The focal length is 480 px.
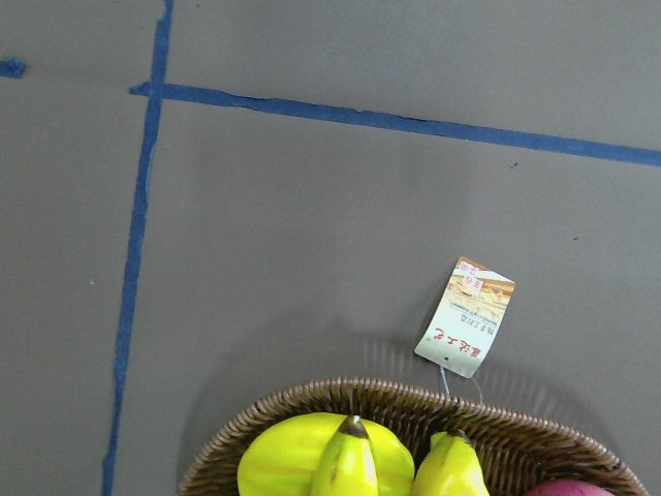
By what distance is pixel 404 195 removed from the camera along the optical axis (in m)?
0.320

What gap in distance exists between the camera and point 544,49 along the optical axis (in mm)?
315

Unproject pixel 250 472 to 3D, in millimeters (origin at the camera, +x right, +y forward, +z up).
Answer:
(-46, 269, -128)

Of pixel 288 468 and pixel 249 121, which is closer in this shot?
pixel 288 468

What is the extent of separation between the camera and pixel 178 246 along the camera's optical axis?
1.058ft

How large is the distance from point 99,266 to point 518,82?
307mm

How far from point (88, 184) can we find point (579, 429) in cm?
37.4

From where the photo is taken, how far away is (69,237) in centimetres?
32.3

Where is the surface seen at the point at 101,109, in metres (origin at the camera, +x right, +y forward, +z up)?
(-0.153, 0.318, 0.092)

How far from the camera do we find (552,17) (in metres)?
0.314

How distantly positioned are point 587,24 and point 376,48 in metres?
0.140

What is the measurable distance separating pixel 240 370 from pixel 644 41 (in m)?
0.349

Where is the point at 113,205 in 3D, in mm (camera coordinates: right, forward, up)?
(-147, 321, 28)

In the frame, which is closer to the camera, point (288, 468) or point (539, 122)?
point (288, 468)

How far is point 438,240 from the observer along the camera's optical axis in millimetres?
322

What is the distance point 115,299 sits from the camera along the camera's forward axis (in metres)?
0.325

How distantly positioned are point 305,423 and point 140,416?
0.126 meters

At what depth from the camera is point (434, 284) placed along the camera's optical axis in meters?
0.323

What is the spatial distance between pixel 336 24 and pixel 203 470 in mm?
294

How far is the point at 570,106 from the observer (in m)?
0.317

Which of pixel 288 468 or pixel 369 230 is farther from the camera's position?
pixel 369 230
